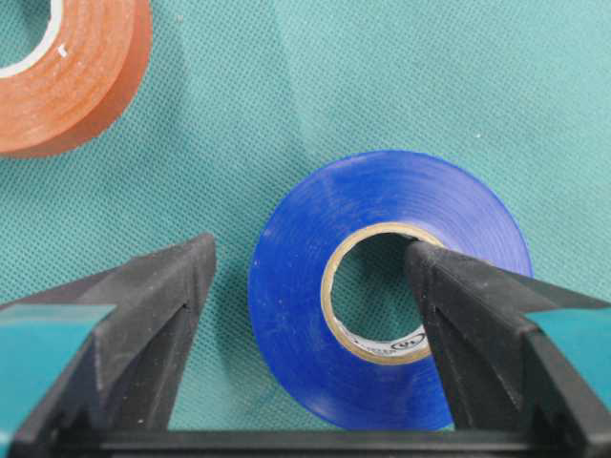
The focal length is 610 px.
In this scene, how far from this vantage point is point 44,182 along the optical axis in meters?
0.17

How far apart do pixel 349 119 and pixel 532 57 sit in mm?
57

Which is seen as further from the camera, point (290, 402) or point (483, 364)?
point (290, 402)

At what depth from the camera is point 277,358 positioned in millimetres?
157

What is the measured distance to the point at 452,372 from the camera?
13.8 cm

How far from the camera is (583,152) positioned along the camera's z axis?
0.18 meters

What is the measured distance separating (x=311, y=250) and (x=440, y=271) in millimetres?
36

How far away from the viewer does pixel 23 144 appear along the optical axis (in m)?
0.16

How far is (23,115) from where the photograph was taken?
0.512 feet

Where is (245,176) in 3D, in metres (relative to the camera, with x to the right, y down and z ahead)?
(-0.015, -0.014, 0.176)

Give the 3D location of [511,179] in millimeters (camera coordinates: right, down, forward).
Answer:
(63, -13, 178)

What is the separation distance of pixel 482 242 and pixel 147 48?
0.11 metres

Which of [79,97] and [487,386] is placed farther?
[79,97]

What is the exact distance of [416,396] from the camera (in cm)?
15.8

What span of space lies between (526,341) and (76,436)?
0.231ft

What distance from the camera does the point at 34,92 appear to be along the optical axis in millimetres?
156

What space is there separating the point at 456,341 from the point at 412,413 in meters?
0.03

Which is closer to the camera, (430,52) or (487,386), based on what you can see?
(487,386)

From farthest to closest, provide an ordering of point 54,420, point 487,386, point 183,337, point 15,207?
point 15,207 → point 183,337 → point 487,386 → point 54,420

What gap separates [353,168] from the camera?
0.521ft

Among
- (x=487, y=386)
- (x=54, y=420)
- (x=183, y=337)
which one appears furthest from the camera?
(x=183, y=337)

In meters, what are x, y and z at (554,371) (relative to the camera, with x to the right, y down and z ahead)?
(0.037, 0.021, 0.087)

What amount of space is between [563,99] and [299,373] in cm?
11.0
